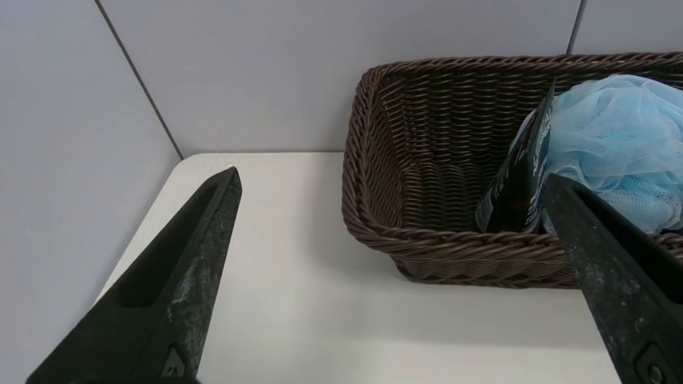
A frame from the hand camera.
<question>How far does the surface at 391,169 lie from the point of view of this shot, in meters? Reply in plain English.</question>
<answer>The surface at 391,169 is at a depth of 0.362 m.</answer>
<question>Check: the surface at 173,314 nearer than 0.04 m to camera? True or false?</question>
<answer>False</answer>
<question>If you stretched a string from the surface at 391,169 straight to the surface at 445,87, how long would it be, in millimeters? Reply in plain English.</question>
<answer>The direct distance between the surface at 391,169 and the surface at 445,87 works out to 88 mm.</answer>
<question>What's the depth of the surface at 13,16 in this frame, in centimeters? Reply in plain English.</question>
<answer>The surface at 13,16 appears at a camera distance of 29.1 cm.</answer>
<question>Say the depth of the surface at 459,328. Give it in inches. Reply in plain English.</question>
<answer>From where the picture was taken, the surface at 459,328 is about 11.6 in away.</answer>
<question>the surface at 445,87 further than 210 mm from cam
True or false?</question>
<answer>True</answer>
